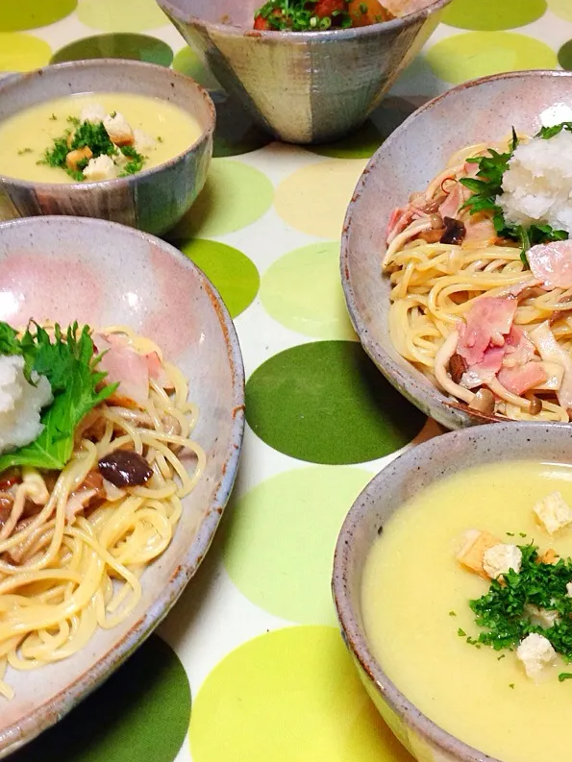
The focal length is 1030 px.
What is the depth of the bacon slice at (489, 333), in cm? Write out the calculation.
Opposite edges: (503, 296), (470, 367)
Real span ≈ 3.8 cm
Span in the image = √((503 − 470)² + (367 − 296)²) = 78 px
Distance from the camera = focal length × real span / span in the image = 1030 × 3.8 / 78 = 50.2 cm
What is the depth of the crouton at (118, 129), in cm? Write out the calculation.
Opposite edges: (110, 113), (126, 146)
Real span ≈ 2.2 cm
Span in the image = √((126 − 110)² + (146 − 113)²) = 37 px
Distance from the camera = focal length × real span / span in the image = 1030 × 2.2 / 37 = 61.2 cm
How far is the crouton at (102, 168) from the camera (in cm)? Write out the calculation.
Opposite edges: (82, 171), (117, 171)
Real span ≈ 2.0 cm
Span in the image = 117 − 82 = 35 px
Distance from the camera = focal length × real span / span in the image = 1030 × 2.0 / 35 = 58.9 cm
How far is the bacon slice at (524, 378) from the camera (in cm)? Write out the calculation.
Opposite edges: (499, 383), (546, 373)
Real span ≈ 2.2 cm
Span in the image = √((546 − 499)² + (383 − 373)²) = 48 px
Distance from the camera = focal length × real span / span in the image = 1030 × 2.2 / 48 = 47.2 cm
